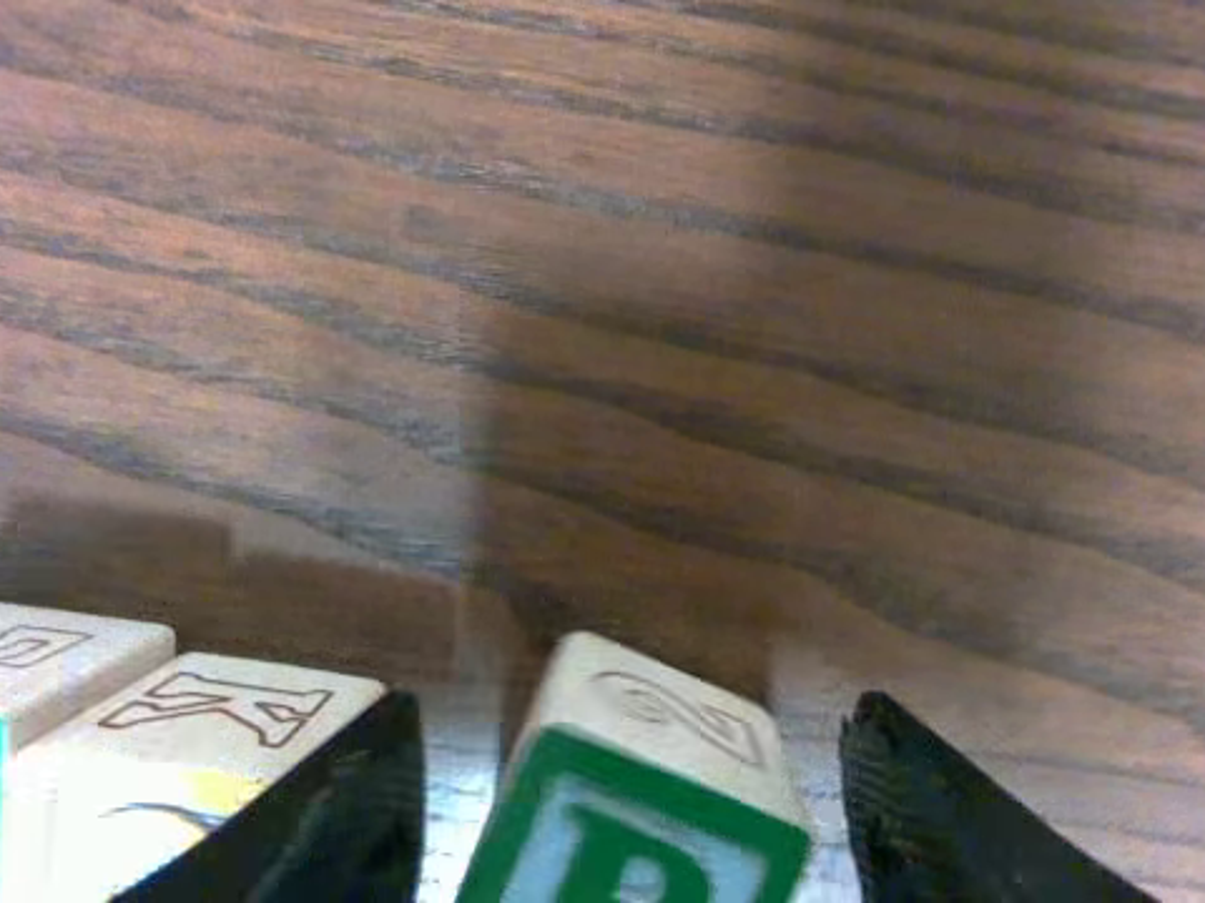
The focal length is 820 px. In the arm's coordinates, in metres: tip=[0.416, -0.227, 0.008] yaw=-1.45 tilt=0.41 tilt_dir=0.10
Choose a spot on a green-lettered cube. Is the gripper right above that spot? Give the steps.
Green-lettered cube: at (616, 841)
Going straight down, the gripper lands at: (618, 740)
Error right in the image ≈ 0.000 m
Error up in the image ≈ -0.003 m
Image right, in the arm's axes = (cos(yaw), sin(yaw)) = (cos(-1.45), sin(-1.45)) = (0.121, -0.993)
Image up, in the arm's axes = (-sin(yaw), cos(yaw)) = (0.993, 0.121)
Move = error right × image right + error up × image up = 0.000 × (0.121, -0.993) + (-0.003) × (0.993, 0.121) = (-0.003, 0.000) m
Goal = tip + move = (0.416, -0.227) + (-0.003, 0.000) = (0.413, -0.227) m
Distance to move = √((-0.003)² + 0.000²) = 0.003 m
Lined up (within 0.02 m)? 0.003 < 0.02, so yes
